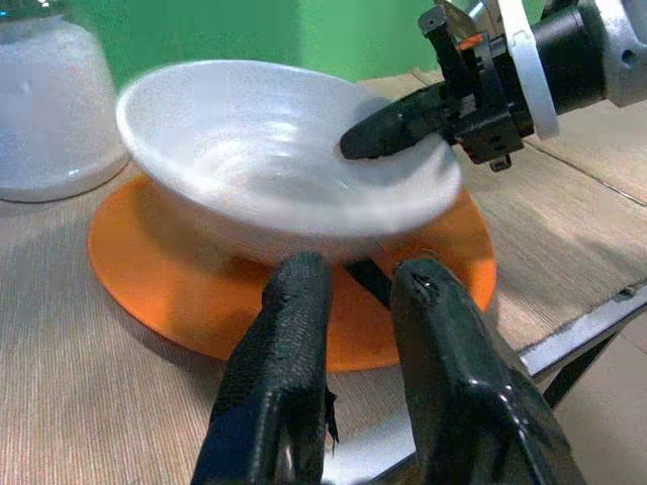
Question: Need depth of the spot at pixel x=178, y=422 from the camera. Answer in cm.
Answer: 16.5 centimetres, roughly.

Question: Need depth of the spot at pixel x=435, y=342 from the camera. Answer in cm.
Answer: 6.8 centimetres, roughly.

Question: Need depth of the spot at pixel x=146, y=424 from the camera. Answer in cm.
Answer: 16.4 centimetres, roughly.

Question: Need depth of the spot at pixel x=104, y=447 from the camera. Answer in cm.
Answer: 15.8 centimetres, roughly.

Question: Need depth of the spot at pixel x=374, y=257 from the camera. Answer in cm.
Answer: 23.4 centimetres, roughly.

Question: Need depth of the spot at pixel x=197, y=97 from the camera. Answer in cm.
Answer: 24.3 centimetres, roughly.

